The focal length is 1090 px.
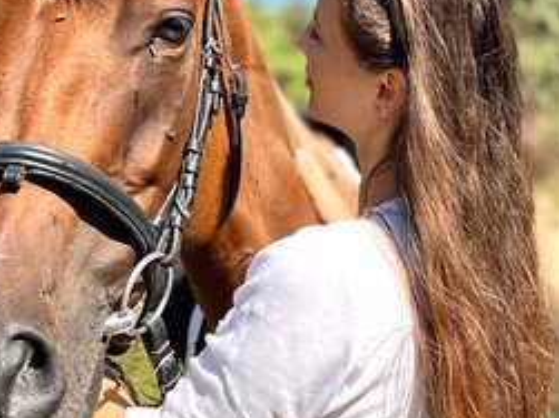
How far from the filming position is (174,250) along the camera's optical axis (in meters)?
1.57

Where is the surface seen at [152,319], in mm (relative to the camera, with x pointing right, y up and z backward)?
(-173, -154, -1574)

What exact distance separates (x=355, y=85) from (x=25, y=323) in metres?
0.49

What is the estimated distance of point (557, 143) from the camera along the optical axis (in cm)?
2041

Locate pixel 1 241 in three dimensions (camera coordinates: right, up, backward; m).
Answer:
(-0.33, -0.04, -1.37)

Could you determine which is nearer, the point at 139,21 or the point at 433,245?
the point at 433,245

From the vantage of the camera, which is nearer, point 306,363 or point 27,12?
point 306,363

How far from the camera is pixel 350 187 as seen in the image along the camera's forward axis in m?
2.78

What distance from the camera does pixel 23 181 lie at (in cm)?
142

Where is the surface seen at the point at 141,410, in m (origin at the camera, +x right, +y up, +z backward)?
(-0.16, -0.24, -1.36)

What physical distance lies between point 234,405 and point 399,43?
48cm

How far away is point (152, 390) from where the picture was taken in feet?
5.96

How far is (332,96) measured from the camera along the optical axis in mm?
1448

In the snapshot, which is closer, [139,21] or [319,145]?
[139,21]

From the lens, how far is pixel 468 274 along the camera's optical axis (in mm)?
1297

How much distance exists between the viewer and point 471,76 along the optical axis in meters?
1.34

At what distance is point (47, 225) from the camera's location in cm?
140

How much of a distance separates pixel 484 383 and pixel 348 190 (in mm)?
1453

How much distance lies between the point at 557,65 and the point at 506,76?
68.9ft

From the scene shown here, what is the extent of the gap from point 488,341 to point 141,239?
0.50m

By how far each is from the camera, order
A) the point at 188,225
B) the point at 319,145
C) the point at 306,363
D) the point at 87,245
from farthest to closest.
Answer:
the point at 319,145 → the point at 188,225 → the point at 87,245 → the point at 306,363

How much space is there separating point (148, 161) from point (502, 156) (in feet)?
1.65

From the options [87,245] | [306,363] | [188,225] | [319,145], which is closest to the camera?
[306,363]
